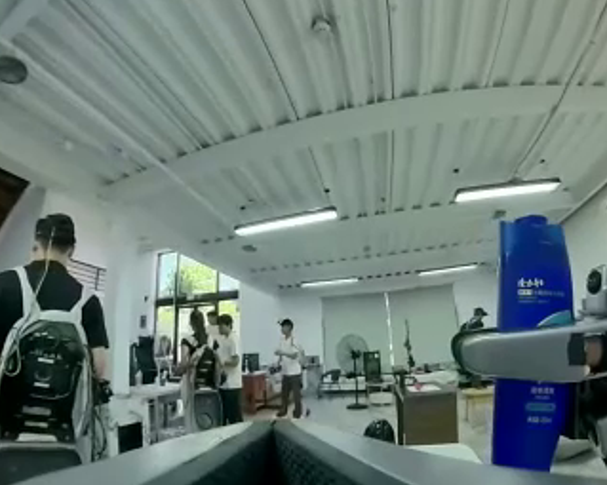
Looking through the camera, the surface at (463, 253) is about 442 cm away.
The distance between the lens and the surface at (387, 434) is 247 cm.
The surface at (259, 225) is at a depth of 315 cm.
